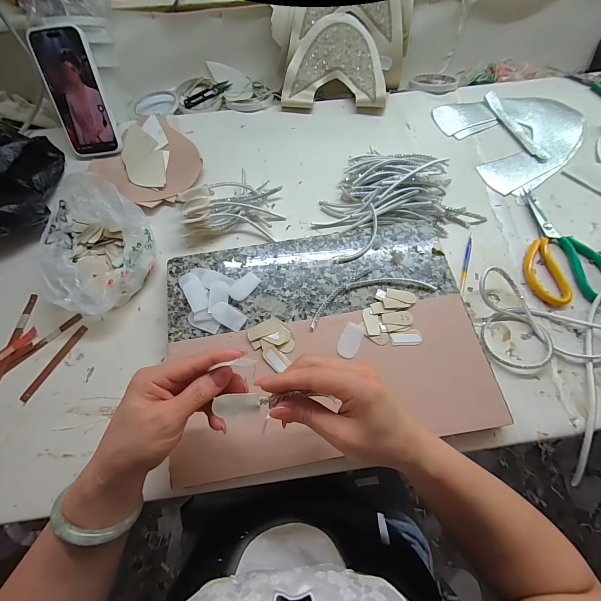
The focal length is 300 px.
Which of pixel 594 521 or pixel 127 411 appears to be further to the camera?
pixel 594 521

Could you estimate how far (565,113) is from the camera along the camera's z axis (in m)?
0.540

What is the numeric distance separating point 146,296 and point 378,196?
36.6 centimetres

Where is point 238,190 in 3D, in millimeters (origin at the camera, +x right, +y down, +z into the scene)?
(-101, -179, 480)

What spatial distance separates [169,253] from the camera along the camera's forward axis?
442 mm

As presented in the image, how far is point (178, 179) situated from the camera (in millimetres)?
474

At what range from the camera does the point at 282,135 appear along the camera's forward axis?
20.94 inches

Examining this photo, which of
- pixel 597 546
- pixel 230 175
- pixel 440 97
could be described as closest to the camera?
pixel 230 175

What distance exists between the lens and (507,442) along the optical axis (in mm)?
351

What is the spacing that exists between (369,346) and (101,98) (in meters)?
0.558

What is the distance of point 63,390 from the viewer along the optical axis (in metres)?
0.366

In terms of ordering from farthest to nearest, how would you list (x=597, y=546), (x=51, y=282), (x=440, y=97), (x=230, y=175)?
(x=597, y=546) > (x=440, y=97) > (x=230, y=175) > (x=51, y=282)

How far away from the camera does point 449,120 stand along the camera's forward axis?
0.543 metres

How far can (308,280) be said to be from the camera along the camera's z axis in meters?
0.397

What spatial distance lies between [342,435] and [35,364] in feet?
1.327

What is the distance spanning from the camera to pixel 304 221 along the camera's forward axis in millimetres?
460

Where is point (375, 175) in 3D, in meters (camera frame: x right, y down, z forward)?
(0.114, -0.191, 0.456)

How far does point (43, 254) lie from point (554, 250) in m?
0.719

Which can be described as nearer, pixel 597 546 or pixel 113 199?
pixel 113 199

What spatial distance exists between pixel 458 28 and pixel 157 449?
0.830m

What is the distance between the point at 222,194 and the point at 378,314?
316 millimetres

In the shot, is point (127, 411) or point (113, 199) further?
point (113, 199)

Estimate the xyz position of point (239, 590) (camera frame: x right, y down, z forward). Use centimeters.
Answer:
(-4.4, 21.0, 21.5)
